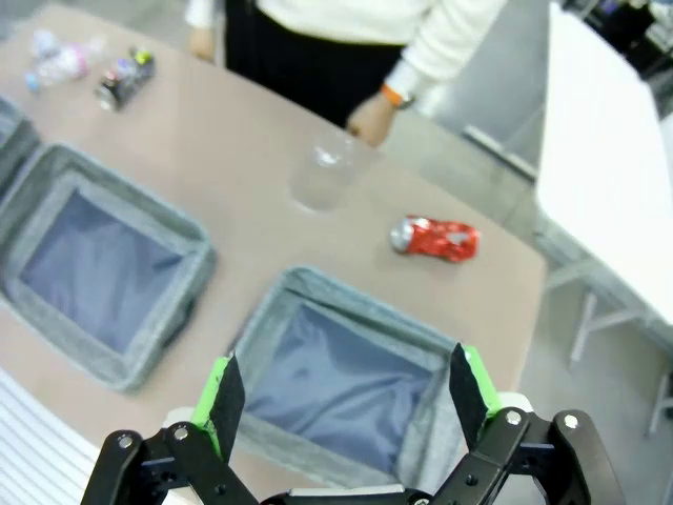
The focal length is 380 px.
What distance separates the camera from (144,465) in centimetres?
8.3

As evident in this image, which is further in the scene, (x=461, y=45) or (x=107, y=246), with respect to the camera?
(x=461, y=45)

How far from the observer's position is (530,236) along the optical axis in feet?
6.413

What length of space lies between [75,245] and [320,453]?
17.04 inches

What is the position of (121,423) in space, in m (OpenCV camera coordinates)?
(-0.268, 0.205, 0.404)

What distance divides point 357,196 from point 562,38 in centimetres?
116.9

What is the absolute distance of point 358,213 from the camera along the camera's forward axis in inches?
22.70

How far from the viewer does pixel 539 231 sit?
1989 mm

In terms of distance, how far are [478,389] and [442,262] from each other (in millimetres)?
498

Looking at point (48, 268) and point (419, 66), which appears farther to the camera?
point (419, 66)

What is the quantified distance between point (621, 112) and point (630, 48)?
504 millimetres

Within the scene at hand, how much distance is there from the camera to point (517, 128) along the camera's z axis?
1.827 metres

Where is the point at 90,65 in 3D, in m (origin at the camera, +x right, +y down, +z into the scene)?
(-0.438, -0.354, 0.530)

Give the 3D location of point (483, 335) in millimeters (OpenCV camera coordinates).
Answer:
(235, 116, 564)

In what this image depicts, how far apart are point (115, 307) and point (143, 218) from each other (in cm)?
12.8

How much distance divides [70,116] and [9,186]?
0.521ft

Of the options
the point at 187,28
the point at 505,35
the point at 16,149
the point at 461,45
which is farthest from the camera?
the point at 187,28

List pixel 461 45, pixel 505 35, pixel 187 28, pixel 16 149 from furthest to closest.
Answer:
1. pixel 187 28
2. pixel 505 35
3. pixel 461 45
4. pixel 16 149

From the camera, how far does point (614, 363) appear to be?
5.734 feet

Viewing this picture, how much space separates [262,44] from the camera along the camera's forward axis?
628 mm

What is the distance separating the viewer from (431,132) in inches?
77.57

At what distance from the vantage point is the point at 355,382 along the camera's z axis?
0.489 meters
